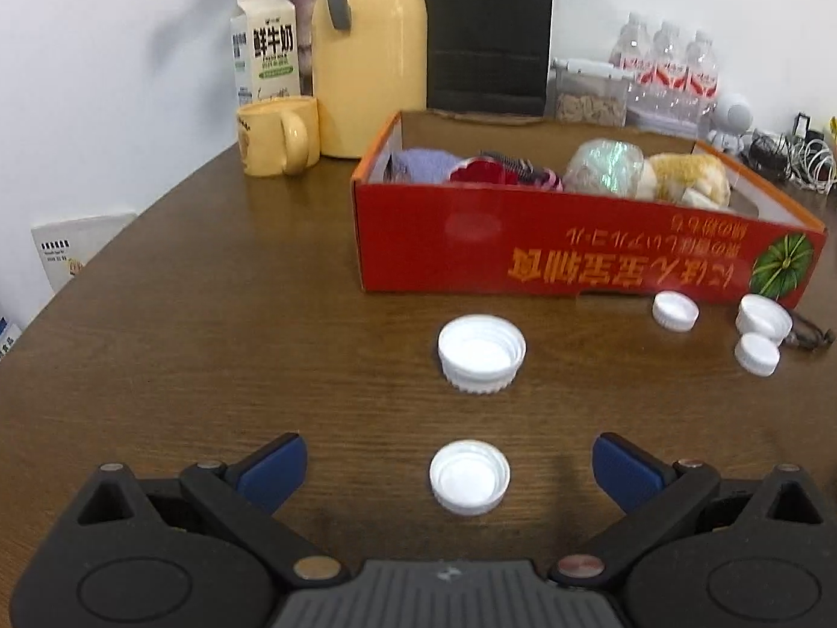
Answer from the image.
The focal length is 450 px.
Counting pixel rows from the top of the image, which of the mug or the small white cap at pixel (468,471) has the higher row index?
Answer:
The small white cap.
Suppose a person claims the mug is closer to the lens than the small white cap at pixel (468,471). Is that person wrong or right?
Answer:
Wrong.
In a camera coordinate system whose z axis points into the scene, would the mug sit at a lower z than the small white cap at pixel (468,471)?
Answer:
No.
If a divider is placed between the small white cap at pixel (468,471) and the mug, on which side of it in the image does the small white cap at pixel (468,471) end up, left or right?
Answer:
Right.
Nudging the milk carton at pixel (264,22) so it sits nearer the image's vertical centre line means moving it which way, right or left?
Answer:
Right.
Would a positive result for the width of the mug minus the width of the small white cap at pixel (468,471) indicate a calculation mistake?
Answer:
No.
